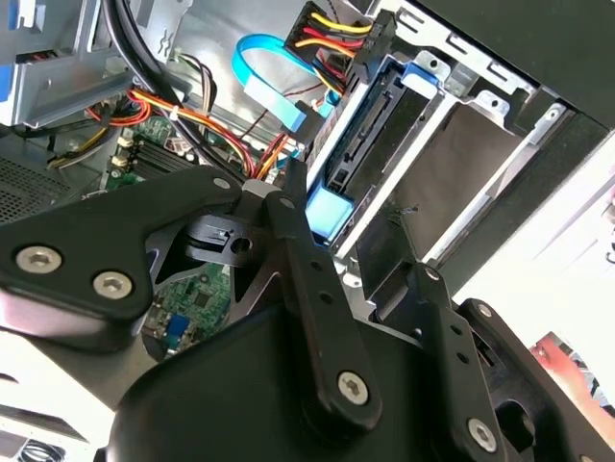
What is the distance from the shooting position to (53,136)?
35.1cm

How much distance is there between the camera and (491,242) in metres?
0.199

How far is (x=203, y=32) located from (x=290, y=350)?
31.4cm

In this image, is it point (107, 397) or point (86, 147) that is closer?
point (107, 397)

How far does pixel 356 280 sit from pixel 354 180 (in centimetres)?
6.4

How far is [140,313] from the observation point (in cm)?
6.4

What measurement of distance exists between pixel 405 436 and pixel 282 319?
0.105 feet

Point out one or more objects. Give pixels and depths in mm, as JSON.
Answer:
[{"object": "drive cage", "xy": [501, 145], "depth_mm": 211}, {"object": "disk", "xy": [362, 145], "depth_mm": 199}]

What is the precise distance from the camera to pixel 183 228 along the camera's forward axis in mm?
104

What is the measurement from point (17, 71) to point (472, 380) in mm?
226

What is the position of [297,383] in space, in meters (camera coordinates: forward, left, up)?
(0.068, 0.002, -0.028)

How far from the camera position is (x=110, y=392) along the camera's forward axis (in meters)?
0.060

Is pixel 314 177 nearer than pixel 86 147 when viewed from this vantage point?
Yes

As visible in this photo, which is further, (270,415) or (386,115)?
(386,115)

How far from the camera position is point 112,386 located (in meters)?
0.061

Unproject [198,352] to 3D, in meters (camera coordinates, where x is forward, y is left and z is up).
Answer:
(0.065, 0.019, -0.021)

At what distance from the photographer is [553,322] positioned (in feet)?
1.490

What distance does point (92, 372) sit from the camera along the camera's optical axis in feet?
0.202
